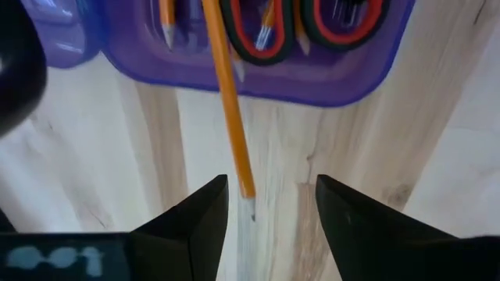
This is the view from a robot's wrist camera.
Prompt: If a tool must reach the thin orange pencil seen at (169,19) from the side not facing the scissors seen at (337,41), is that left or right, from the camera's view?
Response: Left.

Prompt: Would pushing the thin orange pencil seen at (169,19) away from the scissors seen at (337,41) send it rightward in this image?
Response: No.

